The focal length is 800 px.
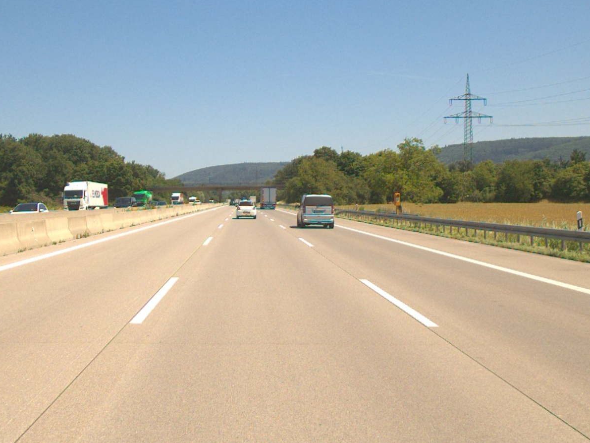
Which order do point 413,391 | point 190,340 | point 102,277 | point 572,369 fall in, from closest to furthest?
1. point 413,391
2. point 572,369
3. point 190,340
4. point 102,277

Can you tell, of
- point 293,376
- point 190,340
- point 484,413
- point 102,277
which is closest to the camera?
point 484,413

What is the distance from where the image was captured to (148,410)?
588 centimetres

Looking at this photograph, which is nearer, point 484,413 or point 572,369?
point 484,413

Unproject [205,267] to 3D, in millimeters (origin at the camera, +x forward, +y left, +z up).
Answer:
(18073, 2022, -994)

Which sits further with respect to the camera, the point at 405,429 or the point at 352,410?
the point at 352,410

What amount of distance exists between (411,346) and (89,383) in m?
3.57

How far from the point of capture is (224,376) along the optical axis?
698 centimetres

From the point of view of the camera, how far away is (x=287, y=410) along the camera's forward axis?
227 inches

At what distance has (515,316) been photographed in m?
10.9

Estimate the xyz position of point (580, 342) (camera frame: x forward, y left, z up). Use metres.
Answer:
(9.11, -3.19, -1.28)

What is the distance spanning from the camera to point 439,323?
10224mm

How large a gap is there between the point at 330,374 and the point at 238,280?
844cm

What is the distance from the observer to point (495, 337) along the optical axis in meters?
9.23

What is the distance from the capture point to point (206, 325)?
987cm

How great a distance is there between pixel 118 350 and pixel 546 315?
237 inches

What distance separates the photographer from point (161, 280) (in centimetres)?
1505

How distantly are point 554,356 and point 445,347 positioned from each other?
1.07 m

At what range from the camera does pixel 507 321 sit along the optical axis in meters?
10.5

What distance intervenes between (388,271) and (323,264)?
2060 millimetres

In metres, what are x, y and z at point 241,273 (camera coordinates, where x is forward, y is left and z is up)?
(16.80, 1.12, -1.04)

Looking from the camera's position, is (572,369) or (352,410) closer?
(352,410)

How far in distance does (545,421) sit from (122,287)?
9.56 meters
